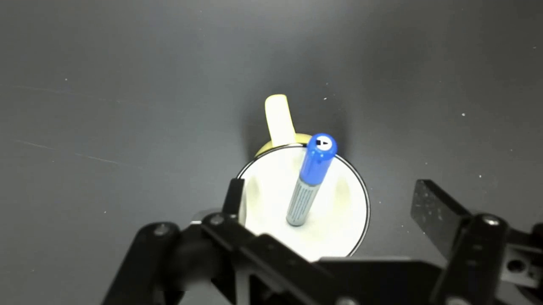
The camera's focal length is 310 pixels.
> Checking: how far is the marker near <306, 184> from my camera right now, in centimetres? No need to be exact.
approx. 20 cm
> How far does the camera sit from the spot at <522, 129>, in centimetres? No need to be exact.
approx. 27 cm
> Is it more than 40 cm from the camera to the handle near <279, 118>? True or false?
false
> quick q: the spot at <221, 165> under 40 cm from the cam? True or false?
true
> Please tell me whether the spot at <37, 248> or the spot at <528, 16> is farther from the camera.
the spot at <37, 248>
